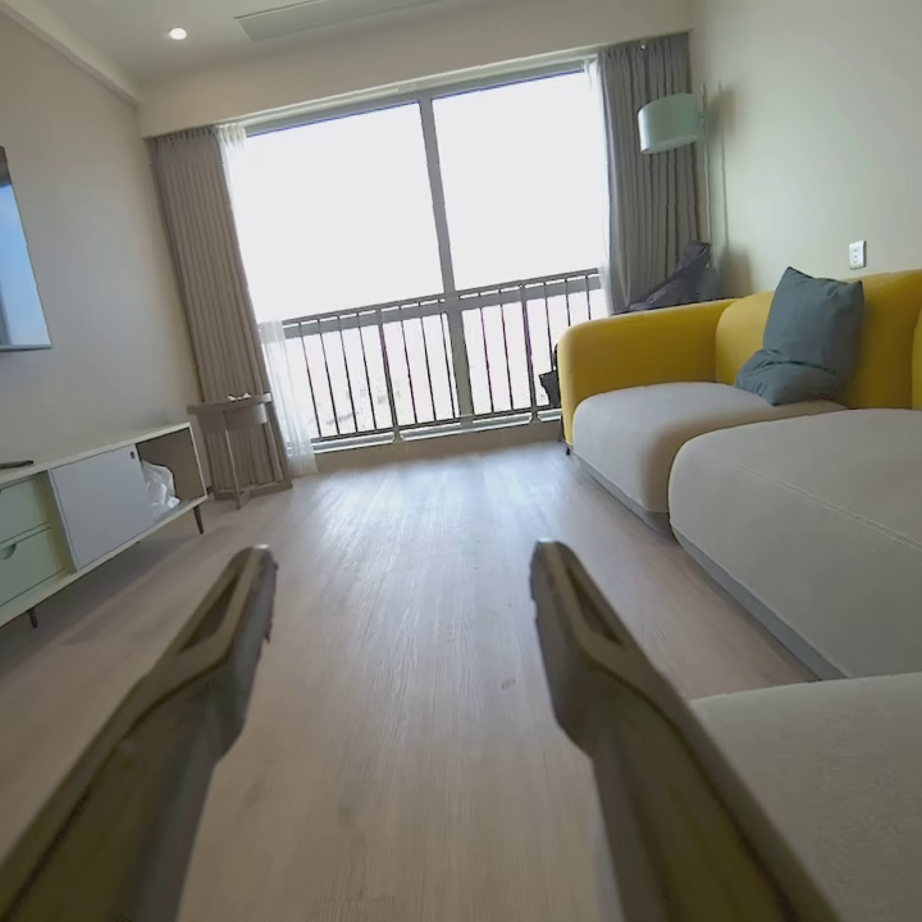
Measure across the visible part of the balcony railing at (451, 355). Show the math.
Real size ≈ 80.1 cm
Edges: (441, 295), (463, 426)
Size in pixels = √((463 − 441)² + (426 − 295)²) = 133 px
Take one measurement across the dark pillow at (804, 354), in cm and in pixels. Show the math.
Real size ≈ 33.6 cm
Edges: (782, 404), (837, 281)
Size in pixels = √((837 − 782)² + (404 − 281)²) = 135 px
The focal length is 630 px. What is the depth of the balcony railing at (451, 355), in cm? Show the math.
Depth = focal length × real size ÷ size in pixels = 630 × 80.1 ÷ 133 = 379.4 cm
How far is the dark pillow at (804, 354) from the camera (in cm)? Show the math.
Depth = focal length × real size ÷ size in pixels = 630 × 33.6 ÷ 135 = 156.8 cm
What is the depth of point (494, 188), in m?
3.683
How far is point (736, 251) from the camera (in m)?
2.968
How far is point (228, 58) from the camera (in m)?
3.366
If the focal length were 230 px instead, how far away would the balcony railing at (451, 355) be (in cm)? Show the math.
Depth = focal length × real size ÷ size in pixels = 230 × 80.1 ÷ 133 = 138.5 cm
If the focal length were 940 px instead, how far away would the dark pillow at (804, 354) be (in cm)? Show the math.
Depth = focal length × real size ÷ size in pixels = 940 × 33.6 ÷ 135 = 234.0 cm
